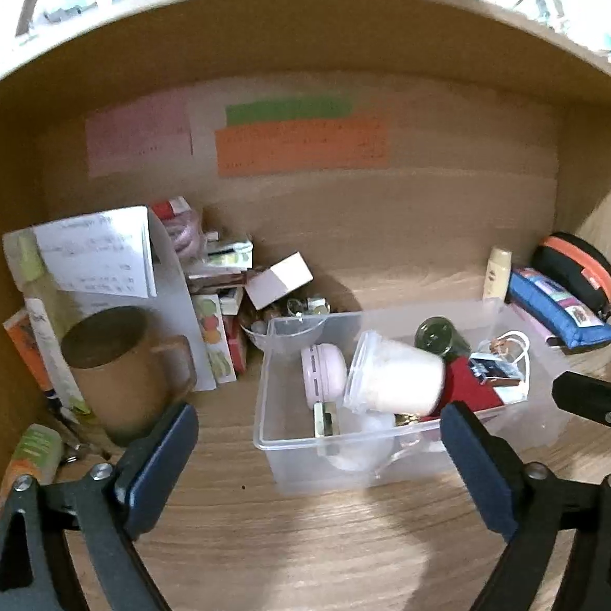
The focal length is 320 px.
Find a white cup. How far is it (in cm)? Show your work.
Pixel: (396, 378)
Edge pixels: (386, 412), (406, 344)
Apparent size = √((406 - 386)² + (412 - 344)²) = 71 px
True size ≈ 5.4 cm
Depth = focal length × true size / apparent size = 320 × 5.4 / 71 = 24.3 cm
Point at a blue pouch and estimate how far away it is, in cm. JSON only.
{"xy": [547, 300], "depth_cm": 35.5}
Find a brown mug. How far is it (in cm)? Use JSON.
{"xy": [110, 352], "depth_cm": 21.6}
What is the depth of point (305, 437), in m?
0.28
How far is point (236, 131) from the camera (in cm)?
32.6
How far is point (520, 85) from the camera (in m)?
0.29
